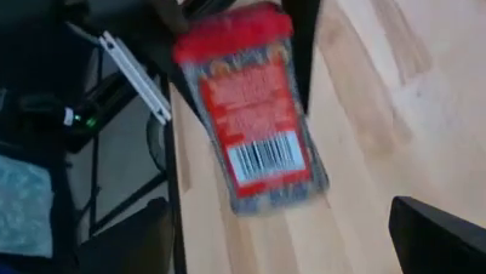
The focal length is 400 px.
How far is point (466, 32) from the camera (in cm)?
31.0
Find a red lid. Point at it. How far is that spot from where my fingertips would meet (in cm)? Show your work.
Where the fingertips would meet: at (292, 220), depth ≈ 10.9 cm
Red lid: at (253, 26), depth ≈ 14.3 cm
Forward = object depth - fingertip depth = 14.3 - 10.9 = 3.4 cm
Right of the fingertips ≈ -1.1 cm
Down from the fingertips ≈ -6.5 cm
Straight-line distance = sqrt(forward^2 + right^2 + down^2) = sqrt(3.4^2 + (-1.1)^2 + (-6.5)^2) = 7.4 cm
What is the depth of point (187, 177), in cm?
49.0
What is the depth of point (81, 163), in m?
2.756
